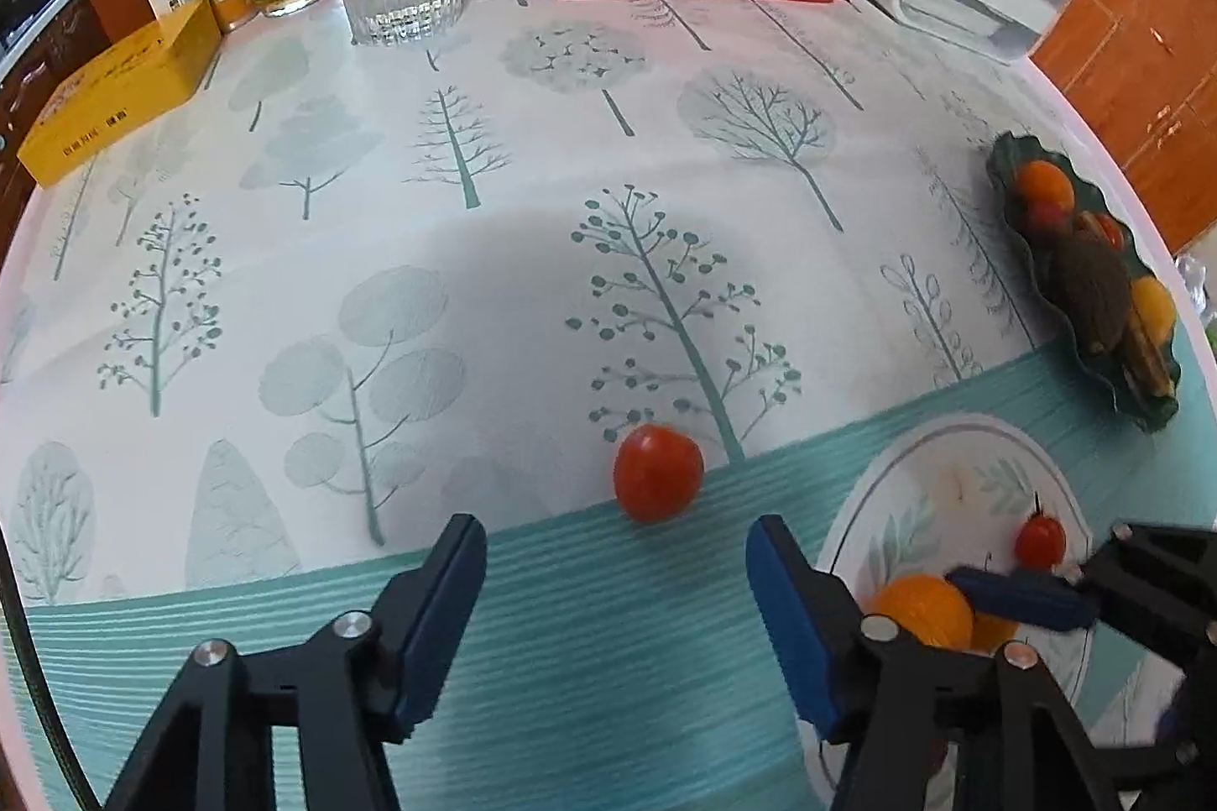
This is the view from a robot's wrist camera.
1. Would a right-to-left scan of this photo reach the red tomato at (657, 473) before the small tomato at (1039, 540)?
No.
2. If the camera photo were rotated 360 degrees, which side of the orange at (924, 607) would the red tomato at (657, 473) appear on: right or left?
Left.
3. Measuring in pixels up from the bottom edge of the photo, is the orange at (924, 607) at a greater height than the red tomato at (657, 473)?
No.
